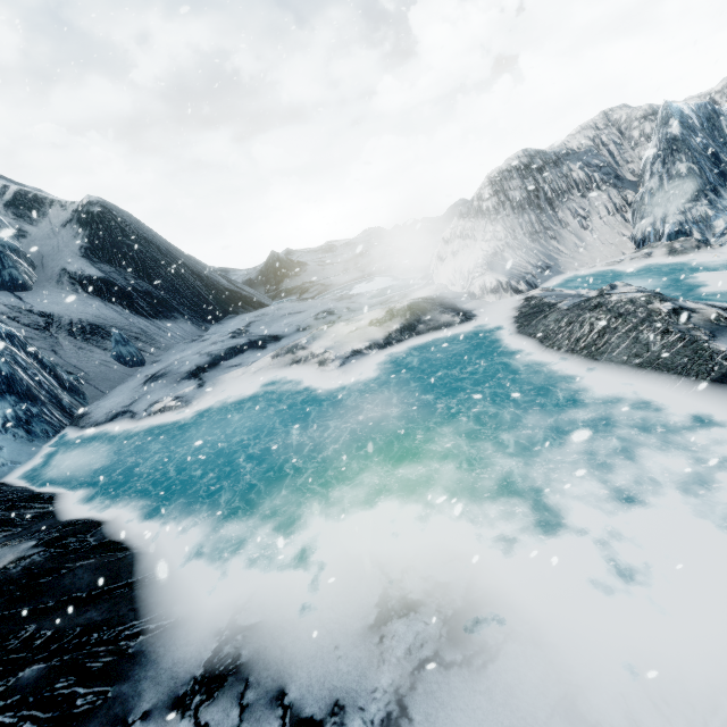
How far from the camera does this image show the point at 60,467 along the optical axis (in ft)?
36.7

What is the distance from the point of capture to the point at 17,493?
8977mm

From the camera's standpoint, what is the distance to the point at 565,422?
661cm

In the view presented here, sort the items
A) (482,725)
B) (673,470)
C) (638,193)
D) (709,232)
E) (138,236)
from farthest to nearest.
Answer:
(138,236)
(638,193)
(709,232)
(673,470)
(482,725)

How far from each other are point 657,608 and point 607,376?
4.68 m

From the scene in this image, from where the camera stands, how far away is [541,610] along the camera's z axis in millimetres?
3822

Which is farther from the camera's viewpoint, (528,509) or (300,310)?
(300,310)

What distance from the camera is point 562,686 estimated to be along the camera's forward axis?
318 centimetres

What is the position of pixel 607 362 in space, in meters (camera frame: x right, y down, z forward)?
(5.03, -0.01, 7.50)

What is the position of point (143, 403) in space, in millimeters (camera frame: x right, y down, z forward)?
(-8121, 1490, 13430)

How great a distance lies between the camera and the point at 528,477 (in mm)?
5648

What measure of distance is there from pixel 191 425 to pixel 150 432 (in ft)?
5.08

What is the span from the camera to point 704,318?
23.6 ft

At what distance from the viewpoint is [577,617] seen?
3688 mm

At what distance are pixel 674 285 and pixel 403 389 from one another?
8891mm

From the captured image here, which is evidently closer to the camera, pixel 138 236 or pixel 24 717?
pixel 24 717

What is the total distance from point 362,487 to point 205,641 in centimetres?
304

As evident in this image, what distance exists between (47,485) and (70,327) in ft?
40.1

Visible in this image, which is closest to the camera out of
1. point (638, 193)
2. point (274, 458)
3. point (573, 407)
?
point (573, 407)

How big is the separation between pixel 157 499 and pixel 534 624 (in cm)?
755

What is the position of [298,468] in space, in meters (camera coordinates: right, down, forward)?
(-1.37, 2.21, 7.63)

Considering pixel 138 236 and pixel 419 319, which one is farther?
pixel 138 236

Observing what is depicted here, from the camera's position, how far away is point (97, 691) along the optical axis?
3.88 meters
